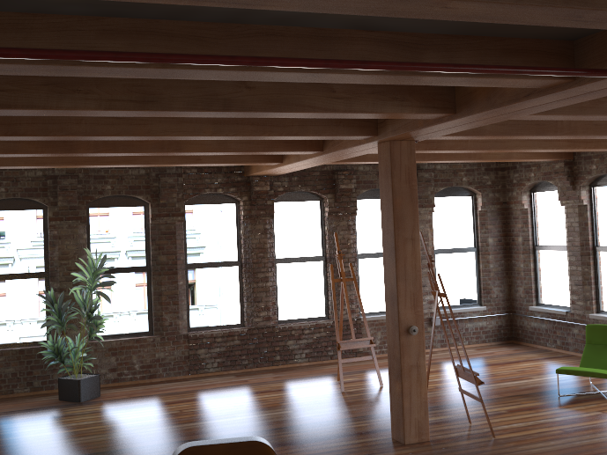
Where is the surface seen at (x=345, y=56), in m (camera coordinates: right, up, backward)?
(0.25, 1.01, -4.56)

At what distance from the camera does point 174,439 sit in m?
8.51

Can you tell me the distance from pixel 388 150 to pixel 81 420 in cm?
503

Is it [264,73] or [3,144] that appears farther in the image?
[3,144]

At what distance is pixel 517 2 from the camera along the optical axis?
3239 millimetres

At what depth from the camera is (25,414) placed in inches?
395

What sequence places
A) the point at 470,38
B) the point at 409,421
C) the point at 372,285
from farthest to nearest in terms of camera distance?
the point at 372,285 → the point at 409,421 → the point at 470,38

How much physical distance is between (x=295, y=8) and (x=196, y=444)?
11.4ft

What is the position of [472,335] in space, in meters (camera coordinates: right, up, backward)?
(2.98, -1.90, -13.88)

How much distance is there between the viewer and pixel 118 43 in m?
4.10

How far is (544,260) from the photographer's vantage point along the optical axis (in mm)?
13485

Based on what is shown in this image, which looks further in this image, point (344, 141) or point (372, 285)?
point (372, 285)

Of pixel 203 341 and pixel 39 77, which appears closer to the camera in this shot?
pixel 39 77

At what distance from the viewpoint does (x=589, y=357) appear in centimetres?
1024

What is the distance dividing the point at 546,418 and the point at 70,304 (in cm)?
626

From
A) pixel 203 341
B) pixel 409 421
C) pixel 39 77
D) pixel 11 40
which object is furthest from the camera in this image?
pixel 203 341

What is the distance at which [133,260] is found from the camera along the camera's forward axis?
1197 centimetres

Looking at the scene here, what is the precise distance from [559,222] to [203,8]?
34.0 ft

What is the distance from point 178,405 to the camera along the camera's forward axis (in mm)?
10180

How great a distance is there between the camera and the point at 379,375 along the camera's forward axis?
10.9 metres

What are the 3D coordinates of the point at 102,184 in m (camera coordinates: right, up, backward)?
(-3.00, 0.65, -11.60)

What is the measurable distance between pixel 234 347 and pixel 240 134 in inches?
224

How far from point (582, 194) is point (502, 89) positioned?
23.0 feet
